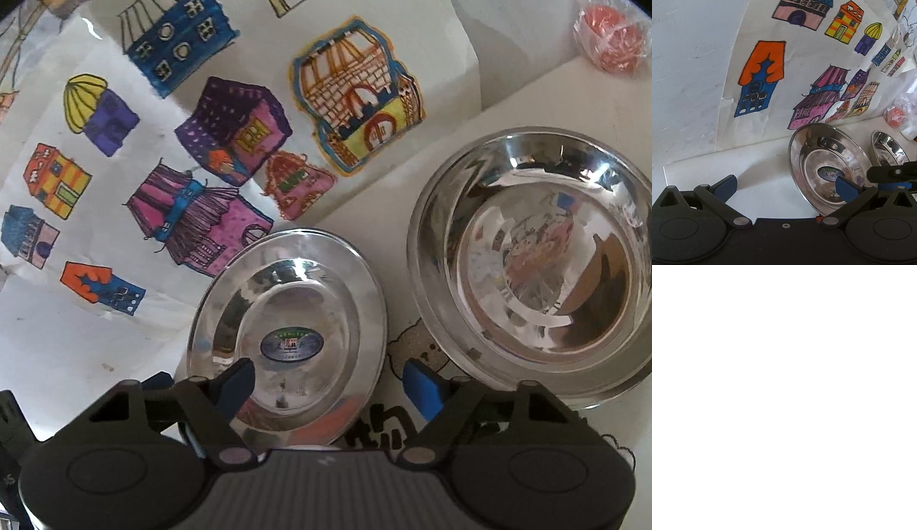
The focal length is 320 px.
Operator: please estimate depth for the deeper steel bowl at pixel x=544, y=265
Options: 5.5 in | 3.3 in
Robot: 5.5 in
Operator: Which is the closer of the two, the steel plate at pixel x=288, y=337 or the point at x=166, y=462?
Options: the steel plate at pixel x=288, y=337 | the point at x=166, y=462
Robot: the point at x=166, y=462
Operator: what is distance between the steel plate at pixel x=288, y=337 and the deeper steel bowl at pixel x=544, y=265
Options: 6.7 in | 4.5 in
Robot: 6.7 in
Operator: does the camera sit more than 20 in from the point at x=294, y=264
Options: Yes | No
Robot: No
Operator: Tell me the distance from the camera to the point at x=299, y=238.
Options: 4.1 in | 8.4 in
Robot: 8.4 in
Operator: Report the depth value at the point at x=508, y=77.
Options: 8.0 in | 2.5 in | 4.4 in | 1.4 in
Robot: 8.0 in
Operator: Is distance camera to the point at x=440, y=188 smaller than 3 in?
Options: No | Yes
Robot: No
